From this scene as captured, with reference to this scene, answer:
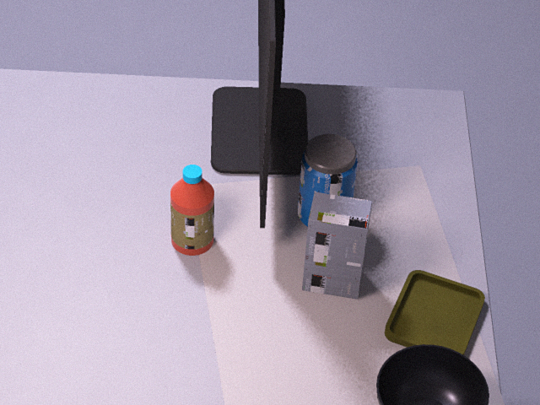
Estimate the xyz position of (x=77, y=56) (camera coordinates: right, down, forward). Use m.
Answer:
(-0.523, -0.397, 3.521)

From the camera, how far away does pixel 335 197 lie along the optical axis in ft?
6.44

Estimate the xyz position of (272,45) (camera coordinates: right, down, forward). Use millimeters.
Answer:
(3, -215, 1773)

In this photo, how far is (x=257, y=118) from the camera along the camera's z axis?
230.9 centimetres

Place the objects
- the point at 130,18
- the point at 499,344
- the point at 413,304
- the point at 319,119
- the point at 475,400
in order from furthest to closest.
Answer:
the point at 130,18
the point at 499,344
the point at 319,119
the point at 413,304
the point at 475,400

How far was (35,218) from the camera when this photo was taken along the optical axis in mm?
2130

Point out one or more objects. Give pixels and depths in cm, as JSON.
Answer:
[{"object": "box", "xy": [336, 245], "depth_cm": 195.7}, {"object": "tray", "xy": [434, 312], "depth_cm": 202.2}]

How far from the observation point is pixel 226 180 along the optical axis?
7.255 feet

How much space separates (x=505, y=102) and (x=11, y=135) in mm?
1621

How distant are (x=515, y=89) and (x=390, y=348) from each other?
168.7 cm

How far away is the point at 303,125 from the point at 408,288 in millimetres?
403

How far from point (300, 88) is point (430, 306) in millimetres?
552

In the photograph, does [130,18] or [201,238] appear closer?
[201,238]

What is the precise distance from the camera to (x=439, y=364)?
1907 millimetres

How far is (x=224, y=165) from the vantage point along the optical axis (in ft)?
7.29

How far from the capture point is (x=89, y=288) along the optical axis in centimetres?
203.2

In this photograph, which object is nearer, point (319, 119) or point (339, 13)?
point (319, 119)

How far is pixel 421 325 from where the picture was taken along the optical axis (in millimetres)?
2003
